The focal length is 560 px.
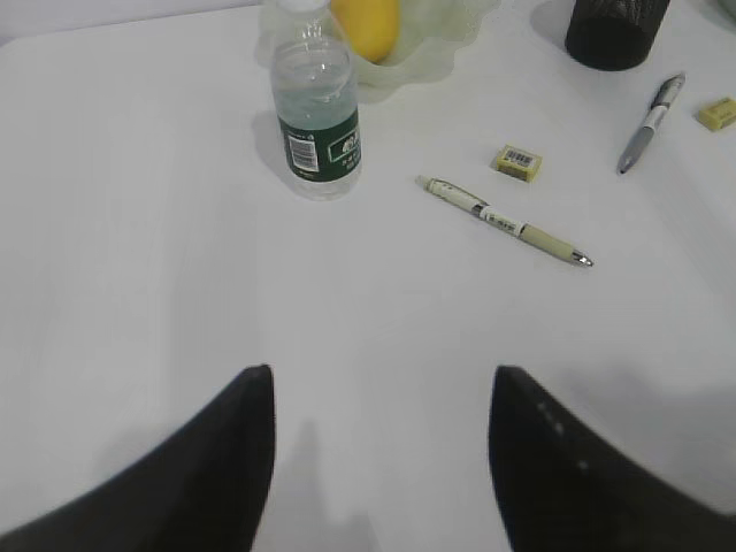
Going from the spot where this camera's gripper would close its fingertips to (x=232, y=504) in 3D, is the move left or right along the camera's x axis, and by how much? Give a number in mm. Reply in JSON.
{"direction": "left", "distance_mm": 24}

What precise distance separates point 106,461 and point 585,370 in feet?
0.985

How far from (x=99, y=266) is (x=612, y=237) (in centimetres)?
38.3

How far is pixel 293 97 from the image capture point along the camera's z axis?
37.6 centimetres

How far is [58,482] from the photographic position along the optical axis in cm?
33.5

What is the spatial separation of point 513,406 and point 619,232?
1.194 ft

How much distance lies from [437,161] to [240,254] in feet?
0.589

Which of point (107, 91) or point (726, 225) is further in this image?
point (107, 91)

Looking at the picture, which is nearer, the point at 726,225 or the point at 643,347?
the point at 643,347

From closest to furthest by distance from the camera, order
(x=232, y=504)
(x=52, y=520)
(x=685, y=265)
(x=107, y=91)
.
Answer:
(x=52, y=520) < (x=232, y=504) < (x=685, y=265) < (x=107, y=91)

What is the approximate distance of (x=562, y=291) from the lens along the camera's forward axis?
0.397 metres

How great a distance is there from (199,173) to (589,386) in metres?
0.341

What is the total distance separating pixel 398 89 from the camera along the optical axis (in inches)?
20.90

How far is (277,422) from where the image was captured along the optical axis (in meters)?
0.351

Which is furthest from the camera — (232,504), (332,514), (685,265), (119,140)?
(119,140)

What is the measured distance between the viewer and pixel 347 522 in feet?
1.037

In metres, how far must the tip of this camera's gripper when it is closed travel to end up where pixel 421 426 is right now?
0.238

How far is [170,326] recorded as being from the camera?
1.291 feet

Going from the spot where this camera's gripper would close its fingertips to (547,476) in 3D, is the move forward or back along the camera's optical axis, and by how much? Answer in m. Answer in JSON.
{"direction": "back", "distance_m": 0.034}

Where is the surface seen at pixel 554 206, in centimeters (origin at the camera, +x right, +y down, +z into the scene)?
(14.5, -3.8, 44.2)

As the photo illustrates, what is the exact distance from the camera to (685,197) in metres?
0.442

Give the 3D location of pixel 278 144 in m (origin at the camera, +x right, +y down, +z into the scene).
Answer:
(-0.078, -0.097, 0.495)

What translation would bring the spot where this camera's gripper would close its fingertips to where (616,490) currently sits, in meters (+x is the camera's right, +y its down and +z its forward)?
(0.030, -0.005, -0.046)

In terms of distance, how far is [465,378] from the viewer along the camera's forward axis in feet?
1.189

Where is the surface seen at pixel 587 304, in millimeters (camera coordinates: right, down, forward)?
(150, 34, 391)

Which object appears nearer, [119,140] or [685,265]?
[685,265]

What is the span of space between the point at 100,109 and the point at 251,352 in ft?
0.994
